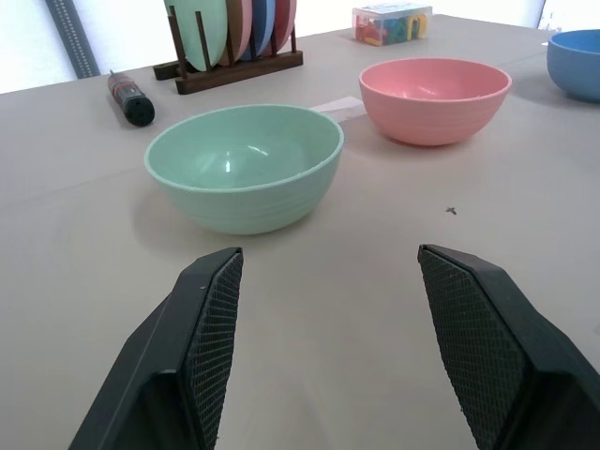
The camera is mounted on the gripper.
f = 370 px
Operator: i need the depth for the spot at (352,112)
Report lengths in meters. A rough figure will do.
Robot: 0.43 m.
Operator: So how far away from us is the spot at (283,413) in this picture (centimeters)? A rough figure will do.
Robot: 16 cm.
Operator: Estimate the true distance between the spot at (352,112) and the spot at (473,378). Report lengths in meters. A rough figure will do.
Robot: 0.39 m.
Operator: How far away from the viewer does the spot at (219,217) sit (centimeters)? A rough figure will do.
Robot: 23 cm.
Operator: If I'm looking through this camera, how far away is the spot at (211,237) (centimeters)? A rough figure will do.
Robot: 26 cm.
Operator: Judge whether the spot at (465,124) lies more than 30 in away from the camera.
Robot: Nope.
